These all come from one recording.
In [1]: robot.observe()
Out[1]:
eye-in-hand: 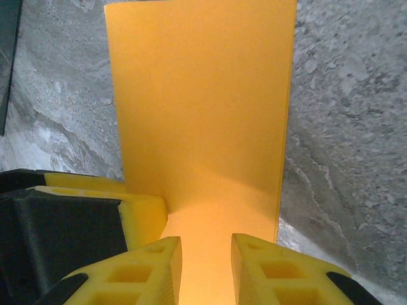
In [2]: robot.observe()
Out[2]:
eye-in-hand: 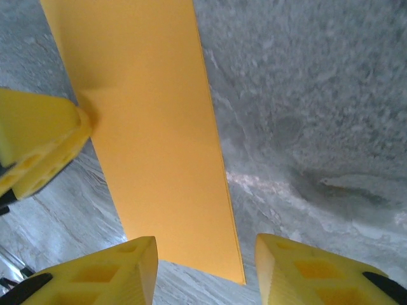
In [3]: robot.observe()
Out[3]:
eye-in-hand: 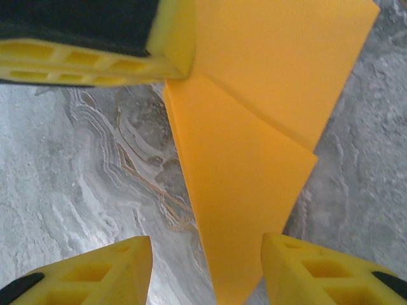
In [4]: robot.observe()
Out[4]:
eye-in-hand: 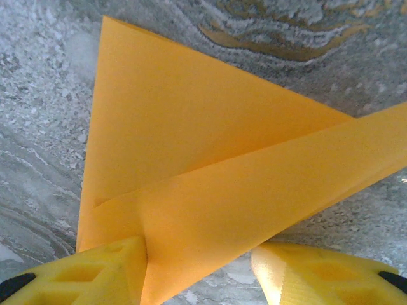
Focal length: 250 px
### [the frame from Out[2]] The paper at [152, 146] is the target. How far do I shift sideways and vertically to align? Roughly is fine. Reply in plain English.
You point straight at the paper at [152, 146] after moving 3 cm to the left and 2 cm up.

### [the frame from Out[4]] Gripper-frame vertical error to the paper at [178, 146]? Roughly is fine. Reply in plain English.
In the gripper frame, the vertical correction needed to align with the paper at [178, 146] is 4 cm up.

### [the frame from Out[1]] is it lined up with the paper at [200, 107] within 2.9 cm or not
No

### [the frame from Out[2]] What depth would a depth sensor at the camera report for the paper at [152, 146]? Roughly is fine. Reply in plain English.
The depth at the paper at [152, 146] is 14 cm.

